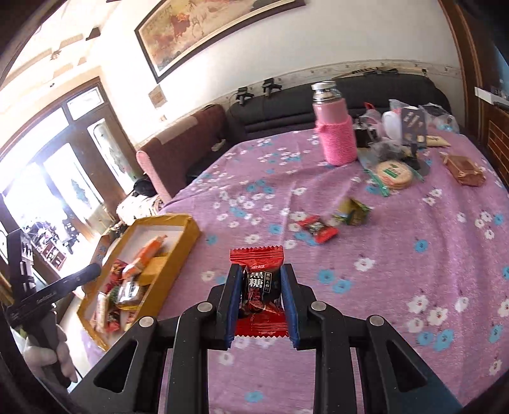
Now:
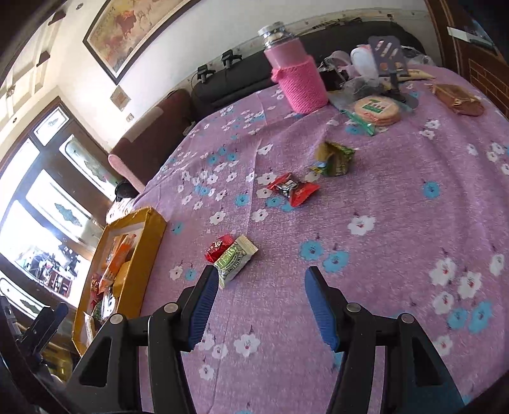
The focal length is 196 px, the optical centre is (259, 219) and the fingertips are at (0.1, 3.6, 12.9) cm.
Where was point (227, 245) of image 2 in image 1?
[261, 262]
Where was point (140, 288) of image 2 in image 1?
[168, 283]
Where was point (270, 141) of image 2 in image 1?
[304, 184]
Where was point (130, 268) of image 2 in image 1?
[166, 263]
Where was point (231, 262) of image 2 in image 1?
[264, 275]
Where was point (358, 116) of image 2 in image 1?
[378, 177]
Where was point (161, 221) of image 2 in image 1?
[196, 230]
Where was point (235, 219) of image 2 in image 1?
[267, 243]
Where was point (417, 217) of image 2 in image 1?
[406, 264]
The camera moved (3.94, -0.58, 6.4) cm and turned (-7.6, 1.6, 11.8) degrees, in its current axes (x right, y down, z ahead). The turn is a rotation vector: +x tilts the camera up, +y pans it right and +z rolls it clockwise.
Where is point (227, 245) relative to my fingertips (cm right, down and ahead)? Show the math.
In image 1: (261, 262)
Lens distortion: small
With the camera's turn undone = (261, 262) rotated by (7.6, -1.6, -11.8) degrees = (262, 235)
Disparity in x = 262 - 227 = 35 px
Pixels from centre = 262 - 259 = 3 px
Depth = (focal length · move right - pixels from centre · move ahead) / disparity = (196 · 3.94 - 3 · 6.4) / 35 = (772.24 - 19.2) / 35 = 753.04 / 35 = 21.5 cm
Right of the camera = (x - centre x) · depth / focal length = (227 - 259) · 21.5 / 196 = -3.5 cm
Down from the camera = (y - centre y) · depth / focal length = (245 - 219) · 21.5 / 196 = 2.9 cm
Offset = (right, down, depth) - fingertips = (-3.5, 2.9, 21.5) - (0.1, 3.6, 12.9) = (-3.6, -0.7, 8.6) cm
Between the fingers? no
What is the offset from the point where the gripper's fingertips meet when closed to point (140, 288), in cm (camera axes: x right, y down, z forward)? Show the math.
In image 1: (168, 283)
Lens distortion: too large to triangulate
Depth by eye ≈ 24.7 cm
Right of the camera ≈ -18.3 cm
Down from the camera ≈ 10.7 cm
Offset = (right, down, depth) - fingertips = (-18.3, 10.7, 24.7) - (0.1, 3.6, 12.9) = (-18.4, 7.1, 11.8) cm
Between the fingers? no
